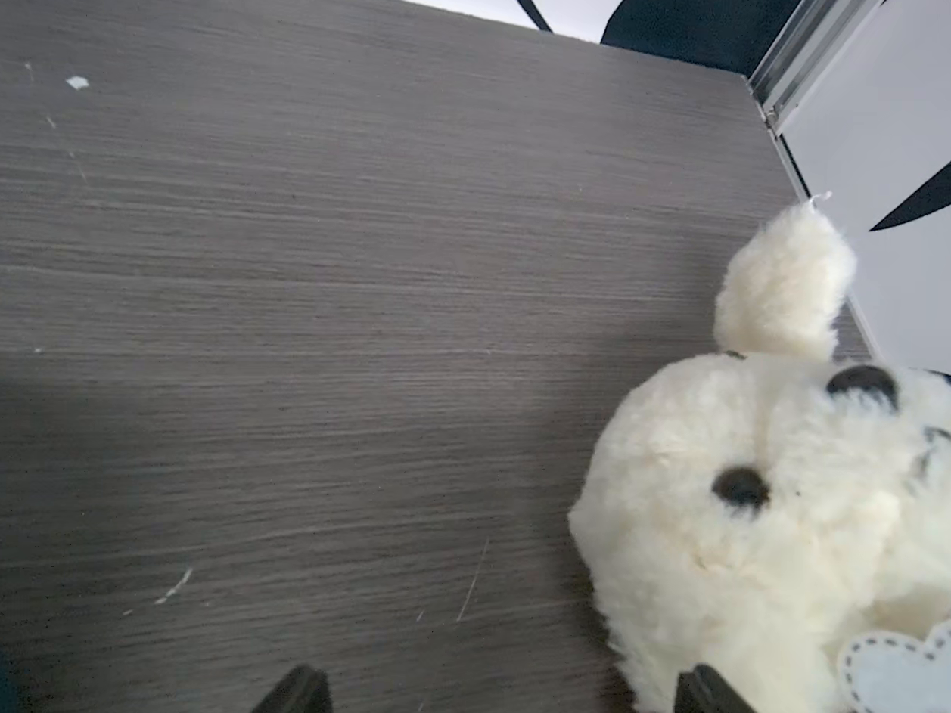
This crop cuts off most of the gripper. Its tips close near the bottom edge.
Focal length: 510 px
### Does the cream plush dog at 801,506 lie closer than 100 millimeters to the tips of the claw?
Yes.

